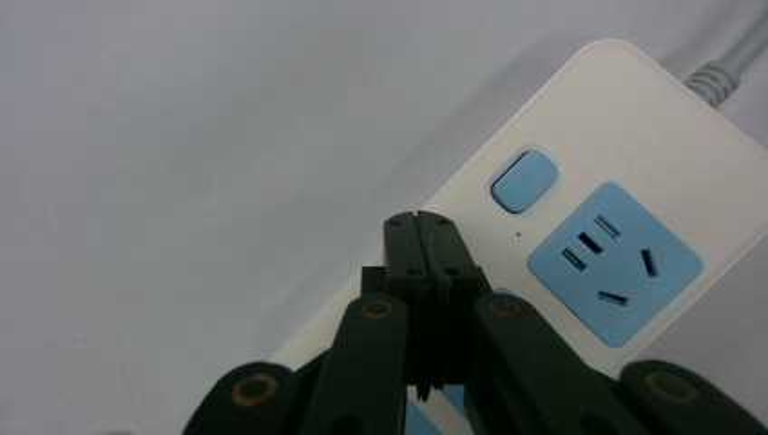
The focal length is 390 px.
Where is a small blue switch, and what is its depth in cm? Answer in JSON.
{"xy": [524, 180], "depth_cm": 11.2}
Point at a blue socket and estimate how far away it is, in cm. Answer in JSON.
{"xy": [613, 263], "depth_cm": 10.8}
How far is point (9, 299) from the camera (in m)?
0.167
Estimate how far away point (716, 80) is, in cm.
11.7
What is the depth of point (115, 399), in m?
0.157
